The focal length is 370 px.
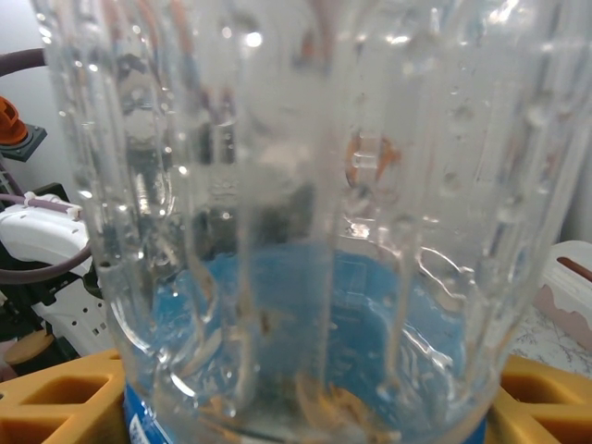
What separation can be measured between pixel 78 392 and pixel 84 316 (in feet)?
1.417

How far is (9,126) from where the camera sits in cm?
61.8

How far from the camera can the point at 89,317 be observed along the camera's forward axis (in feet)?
1.455

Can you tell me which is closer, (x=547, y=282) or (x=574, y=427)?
(x=574, y=427)

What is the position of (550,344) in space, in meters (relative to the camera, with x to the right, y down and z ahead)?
(0.416, 0.202, 0.591)

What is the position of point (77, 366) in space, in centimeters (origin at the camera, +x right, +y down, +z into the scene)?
(-4.5, 3.0, 7.4)

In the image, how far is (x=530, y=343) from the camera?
0.602 meters

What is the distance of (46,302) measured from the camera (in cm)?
41.1

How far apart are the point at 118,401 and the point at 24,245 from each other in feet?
1.186

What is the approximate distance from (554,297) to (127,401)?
2.332 ft

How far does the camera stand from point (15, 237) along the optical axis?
0.345 m

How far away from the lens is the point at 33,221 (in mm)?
328

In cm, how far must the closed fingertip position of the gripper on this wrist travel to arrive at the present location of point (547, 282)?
67.2

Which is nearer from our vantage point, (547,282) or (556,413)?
(556,413)

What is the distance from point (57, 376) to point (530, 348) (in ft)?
2.307

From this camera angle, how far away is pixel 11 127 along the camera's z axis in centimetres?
62.4

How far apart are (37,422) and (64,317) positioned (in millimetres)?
440

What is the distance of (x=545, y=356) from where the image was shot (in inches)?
22.66

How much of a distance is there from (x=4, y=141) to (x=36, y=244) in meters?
0.419

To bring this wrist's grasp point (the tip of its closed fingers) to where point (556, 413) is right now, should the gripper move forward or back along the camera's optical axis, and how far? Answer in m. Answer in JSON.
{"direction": "back", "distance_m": 0.035}

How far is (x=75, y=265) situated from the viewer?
1.000 ft

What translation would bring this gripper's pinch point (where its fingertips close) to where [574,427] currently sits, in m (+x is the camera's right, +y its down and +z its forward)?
(0.045, 0.000, -0.034)

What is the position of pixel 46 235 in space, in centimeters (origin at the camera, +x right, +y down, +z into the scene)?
(-22.3, 1.3, 32.1)
